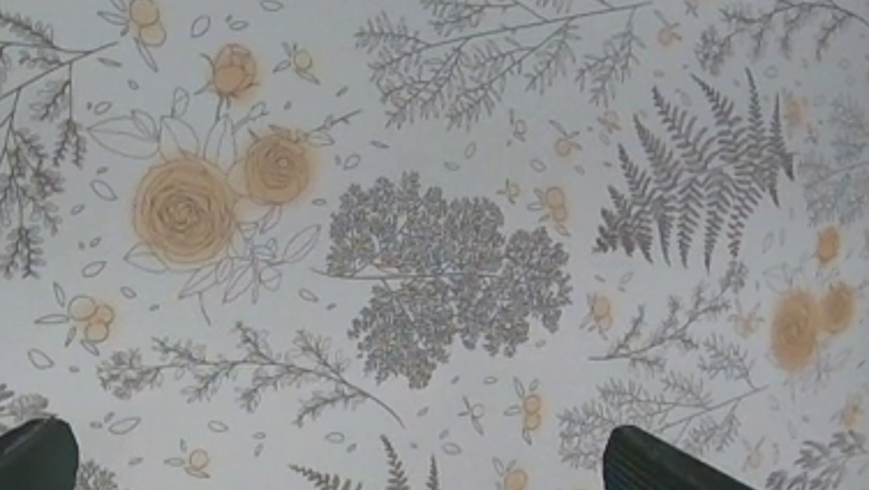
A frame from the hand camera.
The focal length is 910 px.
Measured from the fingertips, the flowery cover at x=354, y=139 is 23.6 centimetres away.
